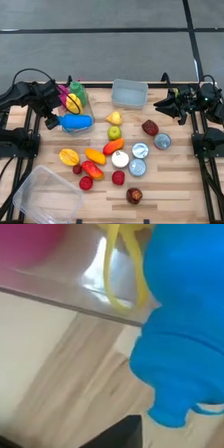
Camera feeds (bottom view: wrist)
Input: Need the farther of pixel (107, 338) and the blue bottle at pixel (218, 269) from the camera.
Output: Pixel (107, 338)
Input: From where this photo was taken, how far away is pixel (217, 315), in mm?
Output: 140 millimeters
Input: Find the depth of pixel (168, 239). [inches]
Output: 5.8 inches
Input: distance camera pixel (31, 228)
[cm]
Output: 20.5 centimeters
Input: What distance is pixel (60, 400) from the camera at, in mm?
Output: 276 millimeters
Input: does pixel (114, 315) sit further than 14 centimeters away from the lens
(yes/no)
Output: Yes
